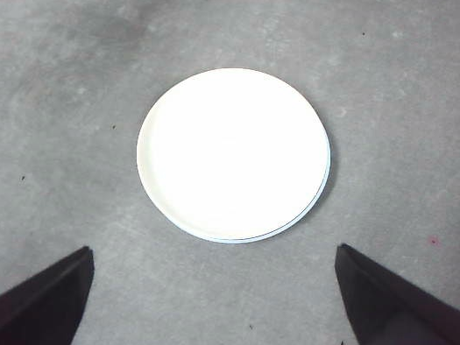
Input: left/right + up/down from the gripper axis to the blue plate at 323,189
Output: Right: 11.6 centimeters, down: 10.6 centimeters.
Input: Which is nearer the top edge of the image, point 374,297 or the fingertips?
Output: The fingertips.
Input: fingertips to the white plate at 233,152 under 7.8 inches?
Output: No.
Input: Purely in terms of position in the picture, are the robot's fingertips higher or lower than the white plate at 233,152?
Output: Lower.
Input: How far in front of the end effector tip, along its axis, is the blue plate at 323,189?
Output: 27.8 centimeters.
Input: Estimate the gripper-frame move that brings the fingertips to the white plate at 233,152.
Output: Right: 2.1 centimeters, down: 7.9 centimeters, forward: 31.9 centimeters.
